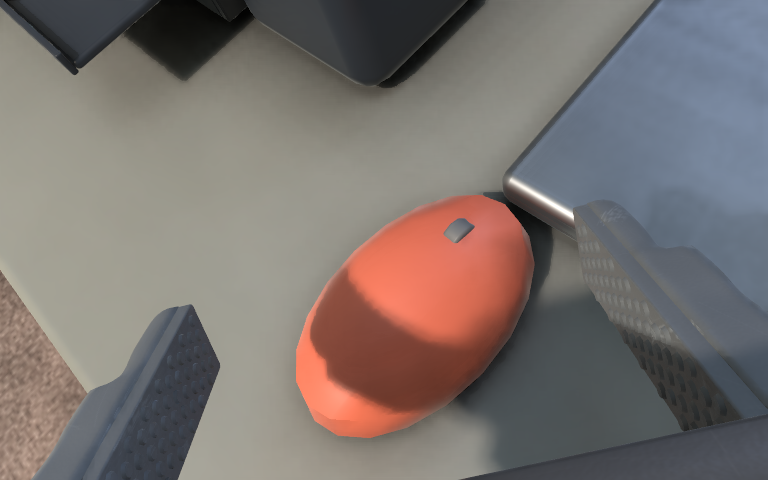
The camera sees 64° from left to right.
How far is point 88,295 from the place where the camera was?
257mm

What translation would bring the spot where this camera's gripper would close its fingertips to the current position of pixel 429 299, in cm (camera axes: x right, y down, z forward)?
(1.3, 0.5, 3.2)

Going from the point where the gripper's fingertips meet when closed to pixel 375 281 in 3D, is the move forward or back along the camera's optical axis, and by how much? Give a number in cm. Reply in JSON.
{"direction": "forward", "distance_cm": 3.8}

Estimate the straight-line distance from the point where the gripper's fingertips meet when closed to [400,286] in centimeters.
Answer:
3.4

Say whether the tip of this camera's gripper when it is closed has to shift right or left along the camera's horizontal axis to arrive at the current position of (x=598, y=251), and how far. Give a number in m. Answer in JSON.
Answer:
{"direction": "right", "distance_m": 0.044}

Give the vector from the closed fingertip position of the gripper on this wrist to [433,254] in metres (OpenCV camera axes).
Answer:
(0.015, -0.008, 0.038)

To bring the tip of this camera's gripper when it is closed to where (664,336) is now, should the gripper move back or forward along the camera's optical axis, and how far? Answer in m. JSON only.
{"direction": "back", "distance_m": 0.055}

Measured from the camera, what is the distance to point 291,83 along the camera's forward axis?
28.4cm

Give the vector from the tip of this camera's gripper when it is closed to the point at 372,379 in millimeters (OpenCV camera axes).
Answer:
(-4, 29, 30)

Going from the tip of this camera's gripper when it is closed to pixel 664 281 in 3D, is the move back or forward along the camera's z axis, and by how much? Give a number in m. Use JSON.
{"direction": "back", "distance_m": 0.047}

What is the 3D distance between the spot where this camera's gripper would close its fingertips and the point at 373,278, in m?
0.04

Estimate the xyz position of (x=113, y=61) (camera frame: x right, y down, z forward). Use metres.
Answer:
(-0.143, -0.094, 0.322)

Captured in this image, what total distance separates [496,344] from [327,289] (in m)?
0.06

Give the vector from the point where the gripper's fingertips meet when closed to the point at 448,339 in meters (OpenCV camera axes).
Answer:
(0.019, 0.017, 0.031)

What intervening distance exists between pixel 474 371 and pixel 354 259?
0.174ft

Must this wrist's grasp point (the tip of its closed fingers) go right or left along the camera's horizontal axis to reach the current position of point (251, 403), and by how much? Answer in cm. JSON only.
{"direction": "left", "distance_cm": 4.8}

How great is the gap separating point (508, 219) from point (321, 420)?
89 mm

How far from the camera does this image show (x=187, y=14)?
32.5 cm

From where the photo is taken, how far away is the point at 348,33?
0.757 feet

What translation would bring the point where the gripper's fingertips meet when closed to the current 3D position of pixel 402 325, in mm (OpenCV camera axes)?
(5, 13, 30)
